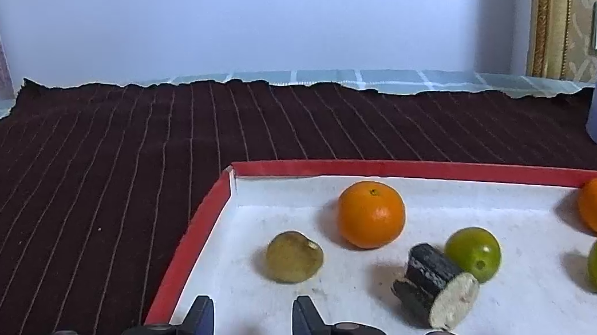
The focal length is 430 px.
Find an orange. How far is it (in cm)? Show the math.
Position in the image: (370, 208)
Endpoints: (371, 181), (371, 248)
Apparent size = 248 - 181 = 67 px
Actual size: about 3.9 cm
Depth = focal length * actual size / apparent size = 430 * 3.9 / 67 = 25.0 cm
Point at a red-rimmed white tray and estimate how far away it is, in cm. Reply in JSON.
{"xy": [536, 314], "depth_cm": 18.8}
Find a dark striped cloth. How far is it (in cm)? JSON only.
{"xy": [58, 224], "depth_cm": 30.1}
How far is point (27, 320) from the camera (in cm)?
22.0
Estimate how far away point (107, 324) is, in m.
0.218
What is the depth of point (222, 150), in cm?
37.9
